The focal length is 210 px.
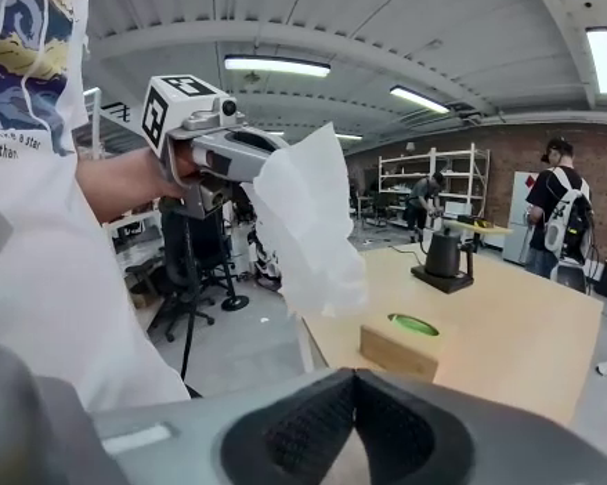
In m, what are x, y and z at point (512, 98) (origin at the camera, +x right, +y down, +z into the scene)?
(3.243, -2.607, 2.041)

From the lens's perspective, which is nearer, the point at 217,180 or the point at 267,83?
the point at 217,180

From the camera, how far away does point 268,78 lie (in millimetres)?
3009

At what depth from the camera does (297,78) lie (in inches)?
118.62

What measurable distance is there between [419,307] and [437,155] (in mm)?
4432

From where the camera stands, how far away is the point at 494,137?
2.683 m

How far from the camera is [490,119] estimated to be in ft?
8.302

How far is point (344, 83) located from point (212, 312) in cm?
383.9

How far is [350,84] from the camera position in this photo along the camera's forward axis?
3.106 meters

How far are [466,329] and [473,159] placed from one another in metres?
3.857

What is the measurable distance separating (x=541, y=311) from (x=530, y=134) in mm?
3951

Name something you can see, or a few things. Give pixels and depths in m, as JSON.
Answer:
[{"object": "tissue", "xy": [309, 224], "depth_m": 0.181}, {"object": "box", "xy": [398, 346], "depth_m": 0.302}]

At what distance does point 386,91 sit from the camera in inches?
123.42

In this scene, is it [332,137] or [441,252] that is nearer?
[332,137]

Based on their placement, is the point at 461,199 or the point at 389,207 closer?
the point at 461,199

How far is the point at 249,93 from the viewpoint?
11.406 feet

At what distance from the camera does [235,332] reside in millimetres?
1674

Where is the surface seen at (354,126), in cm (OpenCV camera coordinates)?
(122.4, -311.7, 512.2)
